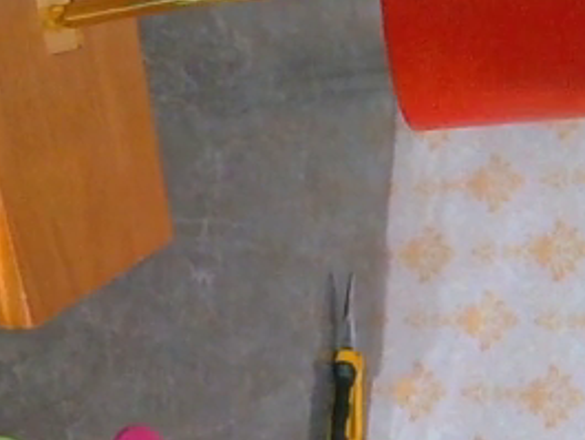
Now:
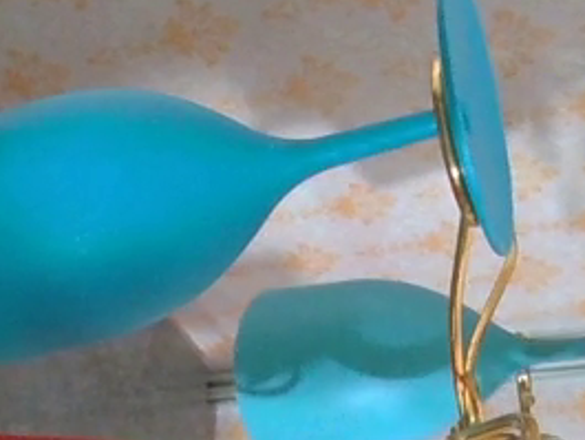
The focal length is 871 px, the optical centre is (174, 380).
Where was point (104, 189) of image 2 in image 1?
out of view
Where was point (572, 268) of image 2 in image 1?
out of view
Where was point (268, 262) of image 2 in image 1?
out of view
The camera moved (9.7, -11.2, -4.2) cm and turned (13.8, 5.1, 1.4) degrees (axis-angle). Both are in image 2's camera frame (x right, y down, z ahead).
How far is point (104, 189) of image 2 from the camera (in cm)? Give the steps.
Match in image 1: out of view, so can't triangulate
Estimated depth ≈ 23.8 cm
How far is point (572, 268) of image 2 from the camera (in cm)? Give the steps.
Match in image 1: out of view, so can't triangulate
Estimated depth ≈ 77.7 cm
